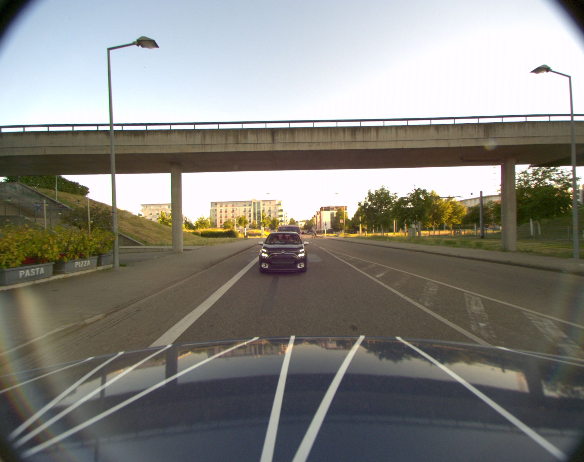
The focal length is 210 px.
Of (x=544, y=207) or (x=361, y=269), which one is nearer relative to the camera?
(x=361, y=269)

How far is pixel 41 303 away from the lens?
460 centimetres

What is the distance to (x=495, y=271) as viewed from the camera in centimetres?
802

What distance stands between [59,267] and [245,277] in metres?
5.48

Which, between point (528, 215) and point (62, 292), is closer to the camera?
point (62, 292)

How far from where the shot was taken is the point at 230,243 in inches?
871

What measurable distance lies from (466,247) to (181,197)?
834 inches

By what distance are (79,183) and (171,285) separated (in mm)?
26463

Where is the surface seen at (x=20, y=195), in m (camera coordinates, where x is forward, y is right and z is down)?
(17.18, -22.84, -3.20)

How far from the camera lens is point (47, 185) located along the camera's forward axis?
19.4 metres

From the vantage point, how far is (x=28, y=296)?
16.4 ft

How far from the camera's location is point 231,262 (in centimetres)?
1041

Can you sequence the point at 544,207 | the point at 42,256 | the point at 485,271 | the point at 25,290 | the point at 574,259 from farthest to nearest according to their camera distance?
the point at 544,207 > the point at 574,259 > the point at 485,271 > the point at 42,256 > the point at 25,290

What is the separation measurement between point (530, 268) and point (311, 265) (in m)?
8.82

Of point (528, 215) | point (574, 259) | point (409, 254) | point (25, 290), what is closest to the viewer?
point (25, 290)

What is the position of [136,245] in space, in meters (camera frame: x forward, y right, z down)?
(17.38, -13.26, 1.04)

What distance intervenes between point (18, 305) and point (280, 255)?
238 inches

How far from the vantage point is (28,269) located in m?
5.82

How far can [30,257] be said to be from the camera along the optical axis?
537cm

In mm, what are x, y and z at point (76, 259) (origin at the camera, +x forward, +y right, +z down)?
(6798, -7184, 851)

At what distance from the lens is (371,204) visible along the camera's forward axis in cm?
3147

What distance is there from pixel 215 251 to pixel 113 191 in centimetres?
740

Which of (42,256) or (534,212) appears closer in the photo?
(42,256)
